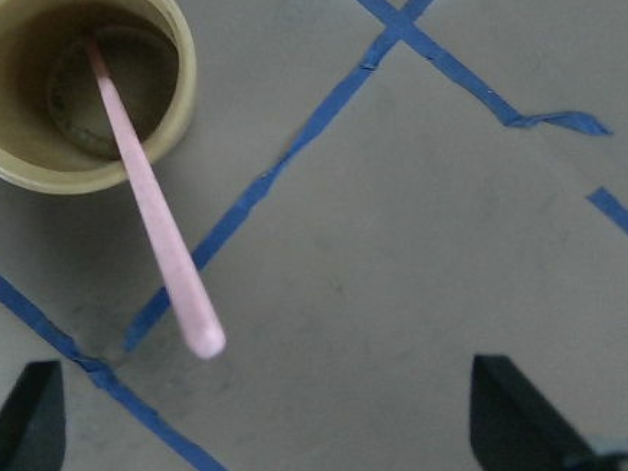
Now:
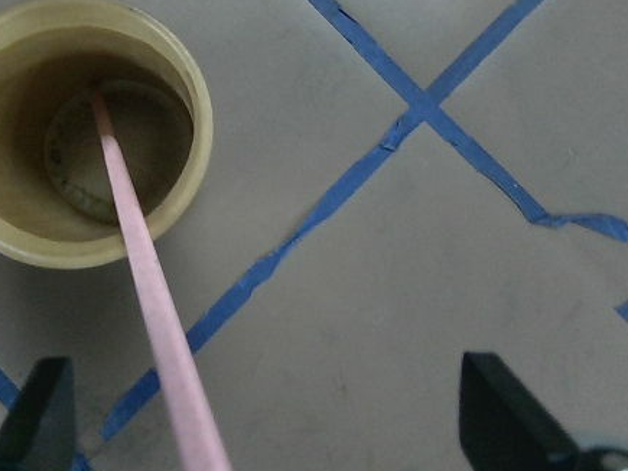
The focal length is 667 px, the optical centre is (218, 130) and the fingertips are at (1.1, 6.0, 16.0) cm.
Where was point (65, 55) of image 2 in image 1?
[58, 7]
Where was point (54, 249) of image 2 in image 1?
[64, 178]
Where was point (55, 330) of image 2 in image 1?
[72, 255]
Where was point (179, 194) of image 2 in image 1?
[170, 120]
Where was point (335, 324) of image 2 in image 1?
[328, 232]
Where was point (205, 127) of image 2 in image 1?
[189, 60]
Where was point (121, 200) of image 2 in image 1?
[119, 131]
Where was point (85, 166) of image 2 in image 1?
[86, 109]
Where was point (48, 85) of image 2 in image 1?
[44, 37]
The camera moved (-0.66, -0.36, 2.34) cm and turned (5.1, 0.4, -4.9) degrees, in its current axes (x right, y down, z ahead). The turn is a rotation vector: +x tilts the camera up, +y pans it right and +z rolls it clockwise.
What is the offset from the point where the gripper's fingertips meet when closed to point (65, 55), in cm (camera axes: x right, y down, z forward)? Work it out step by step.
Match in image 1: (58, 7)
Lens distortion: small
With the camera's turn undone = (58, 7) rotated by (-5.1, -0.4, 4.9) degrees = (64, 54)
Shift in x = 64 − 65 = -1 px, too small to triangulate
Estimated depth ≈ 24.7 cm
Right of the camera = (x − centre x) × depth ÷ focal length = (65 − 218) × 24.7 ÷ 667 = -5.7 cm
Down from the camera = (y − centre y) × depth ÷ focal length = (55 − 130) × 24.7 ÷ 667 = -2.8 cm
From the fingertips = (right, down, depth) − fingertips = (-5.7, -2.8, 24.7) − (1.1, 6.0, 16.0) = (-6.8, -8.8, 8.7) cm
Between the fingers? no
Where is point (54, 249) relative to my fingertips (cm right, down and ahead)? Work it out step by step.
Match in image 1: (64, 178)
Lens distortion: small
With the camera's turn undone = (64, 178) rotated by (-5.1, -0.4, 4.9) degrees = (51, 225)
Shift in y = 225 − 249 = -24 px
Pixels from centre = 225 − 130 = 95 px
Depth = (focal length × move down − pixels from centre × move ahead) ÷ shift = (667 × (-0.36) − 95 × 2.34) ÷ (-24) = (-240.12 − 222.3) ÷ (-24) = -462.42 ÷ (-24) = 19.3 cm
Right of the camera = (x − centre x) × depth ÷ focal length = (54 − 218) × 19.3 ÷ 667 = -4.7 cm
Down from the camera = (y − centre y) × depth ÷ focal length = (249 − 130) × 19.3 ÷ 667 = 3.4 cm
From the fingertips = (right, down, depth) − fingertips = (-4.7, 3.4, 19.3) − (1.1, 6.0, 16.0) = (-5.8, -2.6, 3.3) cm
Between the fingers? no
